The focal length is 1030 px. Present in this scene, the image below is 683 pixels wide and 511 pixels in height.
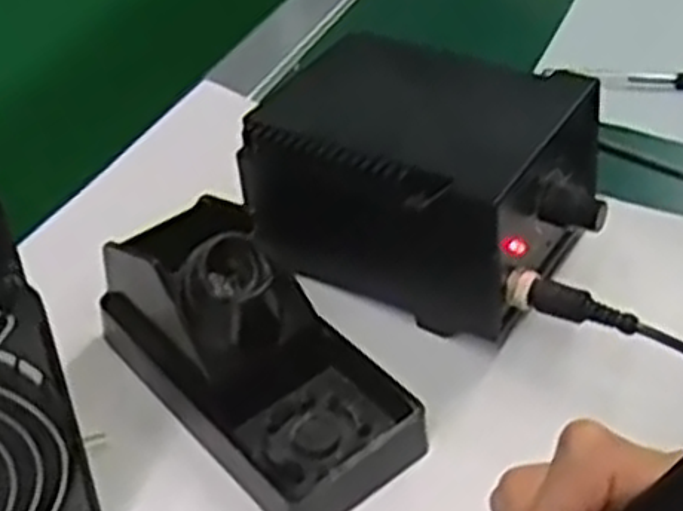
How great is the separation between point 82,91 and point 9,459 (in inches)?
33.30

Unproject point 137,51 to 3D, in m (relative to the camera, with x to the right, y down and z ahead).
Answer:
(-0.227, -0.228, 1.151)

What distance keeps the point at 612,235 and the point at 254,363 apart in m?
0.204

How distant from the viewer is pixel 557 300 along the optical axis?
1.480 ft

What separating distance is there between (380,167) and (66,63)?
0.762 metres

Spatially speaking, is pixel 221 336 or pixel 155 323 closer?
pixel 221 336

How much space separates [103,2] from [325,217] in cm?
73.4

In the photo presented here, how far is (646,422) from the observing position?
0.457 meters

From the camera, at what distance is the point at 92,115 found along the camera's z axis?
1.147 metres

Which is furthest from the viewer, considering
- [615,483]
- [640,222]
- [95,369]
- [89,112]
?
[89,112]

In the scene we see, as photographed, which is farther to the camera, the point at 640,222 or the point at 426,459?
the point at 640,222

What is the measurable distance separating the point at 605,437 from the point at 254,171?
0.263 m

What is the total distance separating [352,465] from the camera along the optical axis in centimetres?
40.6

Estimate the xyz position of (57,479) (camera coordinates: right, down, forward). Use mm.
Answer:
(-96, 76, 361)

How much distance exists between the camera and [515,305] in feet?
1.511

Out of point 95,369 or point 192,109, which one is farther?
point 192,109

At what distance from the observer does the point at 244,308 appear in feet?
1.395

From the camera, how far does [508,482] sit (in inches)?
11.49

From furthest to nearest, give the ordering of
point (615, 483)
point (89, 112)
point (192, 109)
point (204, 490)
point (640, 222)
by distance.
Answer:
point (89, 112)
point (192, 109)
point (640, 222)
point (204, 490)
point (615, 483)

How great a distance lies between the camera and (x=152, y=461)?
1.406ft

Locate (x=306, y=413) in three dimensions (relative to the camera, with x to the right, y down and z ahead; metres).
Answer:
(-0.015, 0.068, 0.445)

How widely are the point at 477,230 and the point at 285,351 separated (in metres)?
0.096

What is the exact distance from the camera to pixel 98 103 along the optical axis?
1146 millimetres
